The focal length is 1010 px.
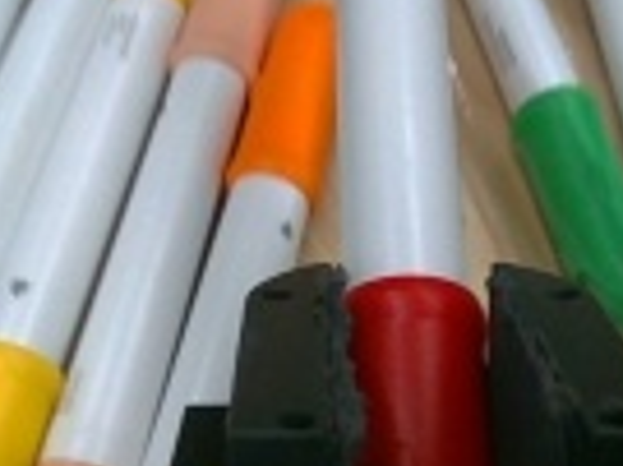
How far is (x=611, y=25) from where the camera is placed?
0.689ft

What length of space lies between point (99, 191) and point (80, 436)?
45 millimetres

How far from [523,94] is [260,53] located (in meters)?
0.053

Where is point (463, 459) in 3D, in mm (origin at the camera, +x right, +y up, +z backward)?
(14, -21, -91)

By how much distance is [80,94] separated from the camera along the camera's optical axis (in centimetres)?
18.5

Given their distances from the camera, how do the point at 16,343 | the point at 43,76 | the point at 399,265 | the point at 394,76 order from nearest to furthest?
the point at 399,265
the point at 394,76
the point at 16,343
the point at 43,76

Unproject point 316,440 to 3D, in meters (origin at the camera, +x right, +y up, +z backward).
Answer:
(0.000, -0.015, -0.071)

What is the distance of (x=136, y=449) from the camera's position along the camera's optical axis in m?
0.151

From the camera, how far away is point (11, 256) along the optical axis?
0.166m

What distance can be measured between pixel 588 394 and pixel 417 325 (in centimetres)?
2.6

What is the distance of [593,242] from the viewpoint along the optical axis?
181 millimetres

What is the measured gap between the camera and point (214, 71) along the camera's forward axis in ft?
0.624

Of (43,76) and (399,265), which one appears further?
(43,76)

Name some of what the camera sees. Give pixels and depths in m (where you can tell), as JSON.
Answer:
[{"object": "red marker", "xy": [403, 71]}, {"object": "green marker", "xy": [556, 113], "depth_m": 0.193}]

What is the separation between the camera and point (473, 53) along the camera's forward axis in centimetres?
21.9

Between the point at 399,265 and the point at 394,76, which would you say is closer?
the point at 399,265

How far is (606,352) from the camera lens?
82 millimetres
